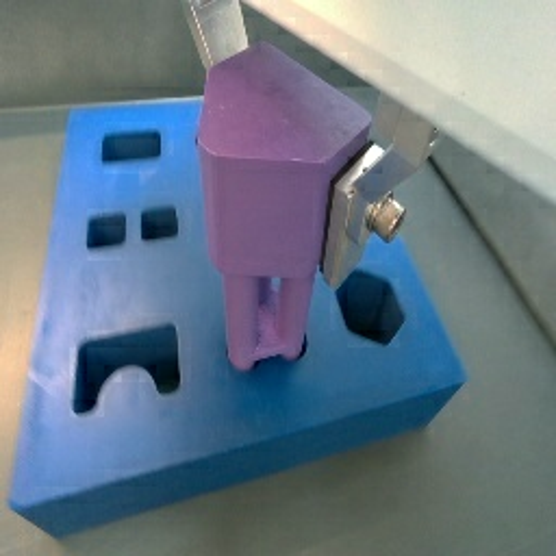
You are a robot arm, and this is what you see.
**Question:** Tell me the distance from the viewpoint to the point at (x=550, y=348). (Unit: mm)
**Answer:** 264 millimetres.

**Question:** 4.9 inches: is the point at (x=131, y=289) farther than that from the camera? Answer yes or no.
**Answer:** yes

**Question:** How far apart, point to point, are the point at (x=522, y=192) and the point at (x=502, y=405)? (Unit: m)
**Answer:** ~0.150 metres

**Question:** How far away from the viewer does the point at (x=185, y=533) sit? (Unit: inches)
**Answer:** Roughly 7.2 inches.

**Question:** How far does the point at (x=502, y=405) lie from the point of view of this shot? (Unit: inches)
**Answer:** I'd say 9.4 inches.

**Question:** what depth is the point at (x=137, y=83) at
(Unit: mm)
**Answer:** About 372 millimetres from the camera.

